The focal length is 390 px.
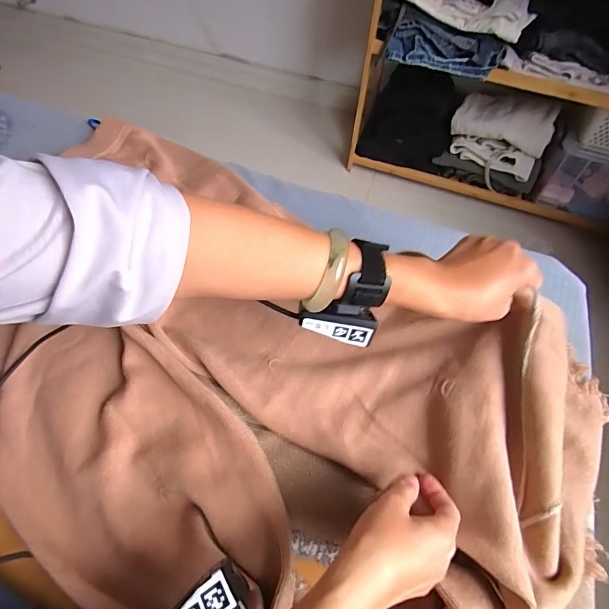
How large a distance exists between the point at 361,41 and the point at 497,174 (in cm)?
72.9

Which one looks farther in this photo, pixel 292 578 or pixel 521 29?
pixel 521 29

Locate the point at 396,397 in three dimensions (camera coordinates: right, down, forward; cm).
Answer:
(9.8, 9.9, 41.8)

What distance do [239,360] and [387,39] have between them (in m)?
1.04

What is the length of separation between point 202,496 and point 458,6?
3.827ft

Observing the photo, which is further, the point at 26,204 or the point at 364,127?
the point at 364,127

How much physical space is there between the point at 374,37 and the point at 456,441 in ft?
3.53

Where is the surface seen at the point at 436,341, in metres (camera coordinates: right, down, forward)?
(0.149, 0.041, 0.443)

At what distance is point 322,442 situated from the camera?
1.327 feet

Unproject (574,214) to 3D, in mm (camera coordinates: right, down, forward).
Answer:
(893, -298, 1293)

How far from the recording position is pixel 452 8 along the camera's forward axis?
954mm

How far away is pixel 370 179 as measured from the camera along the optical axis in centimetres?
148.7

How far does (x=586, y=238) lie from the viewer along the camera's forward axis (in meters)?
1.30

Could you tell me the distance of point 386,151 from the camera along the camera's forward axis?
1.38 m

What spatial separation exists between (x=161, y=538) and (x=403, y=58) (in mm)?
1177

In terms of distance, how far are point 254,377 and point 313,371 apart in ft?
0.22

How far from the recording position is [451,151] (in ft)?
4.23

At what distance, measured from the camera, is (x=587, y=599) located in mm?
355

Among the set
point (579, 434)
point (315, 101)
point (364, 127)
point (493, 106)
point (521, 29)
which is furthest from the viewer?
point (315, 101)

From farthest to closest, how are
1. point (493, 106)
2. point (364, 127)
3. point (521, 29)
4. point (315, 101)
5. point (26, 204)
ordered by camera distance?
point (315, 101) > point (364, 127) > point (493, 106) > point (521, 29) > point (26, 204)

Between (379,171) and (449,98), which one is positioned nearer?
(449,98)

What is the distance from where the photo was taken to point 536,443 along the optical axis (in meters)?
0.35

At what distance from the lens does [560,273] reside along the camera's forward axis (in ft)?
1.80
